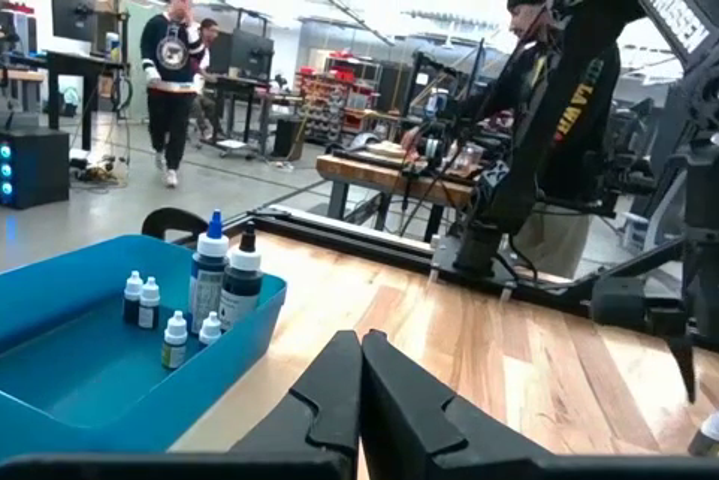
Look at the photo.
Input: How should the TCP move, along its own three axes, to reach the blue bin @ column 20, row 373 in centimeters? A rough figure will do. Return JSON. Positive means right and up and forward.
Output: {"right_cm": -24, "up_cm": -14, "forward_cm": 22}
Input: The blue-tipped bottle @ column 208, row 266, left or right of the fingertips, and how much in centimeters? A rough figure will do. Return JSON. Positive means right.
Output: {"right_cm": -11}
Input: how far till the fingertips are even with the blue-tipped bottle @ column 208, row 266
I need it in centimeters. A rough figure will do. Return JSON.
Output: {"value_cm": 31}
